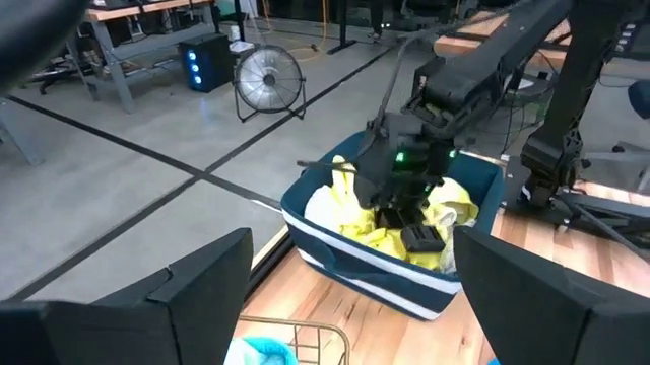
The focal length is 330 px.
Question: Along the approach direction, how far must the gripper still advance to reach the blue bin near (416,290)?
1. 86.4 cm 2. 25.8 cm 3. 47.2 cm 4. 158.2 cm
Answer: 2.

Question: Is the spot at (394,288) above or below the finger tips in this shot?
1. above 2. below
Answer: 2.

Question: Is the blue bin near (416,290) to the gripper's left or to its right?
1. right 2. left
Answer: 1.

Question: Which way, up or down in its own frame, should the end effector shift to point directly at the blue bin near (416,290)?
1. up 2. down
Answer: 2.

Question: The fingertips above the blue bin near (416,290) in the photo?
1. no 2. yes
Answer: 2.

